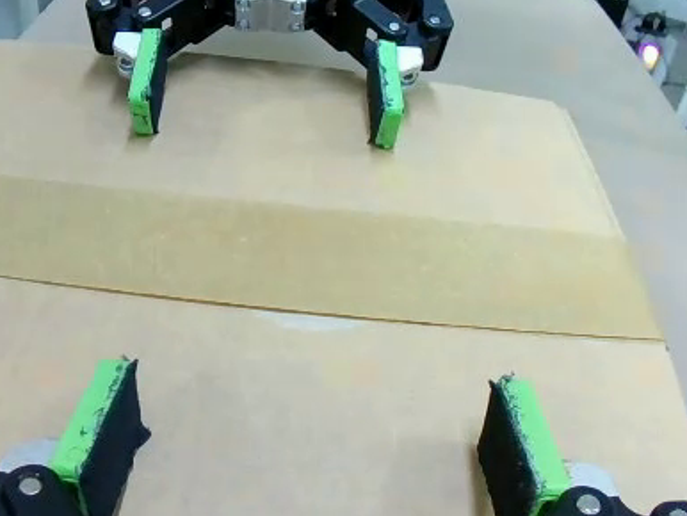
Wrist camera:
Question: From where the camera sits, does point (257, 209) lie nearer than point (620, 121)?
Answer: Yes

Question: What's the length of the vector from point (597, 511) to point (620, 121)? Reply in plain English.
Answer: The distance separating point (597, 511) and point (620, 121) is roughly 0.49 m.

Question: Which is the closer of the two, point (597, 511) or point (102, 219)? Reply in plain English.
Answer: Comparing point (597, 511) with point (102, 219), the nearer to the camera is point (597, 511).

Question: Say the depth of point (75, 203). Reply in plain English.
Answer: Point (75, 203) sits 0.20 m from the camera.

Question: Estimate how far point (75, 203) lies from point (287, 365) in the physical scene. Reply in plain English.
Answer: The 3D distance between point (287, 365) and point (75, 203) comes to 0.09 m.

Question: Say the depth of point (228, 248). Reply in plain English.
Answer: In this image, the depth of point (228, 248) is roughly 0.20 m.

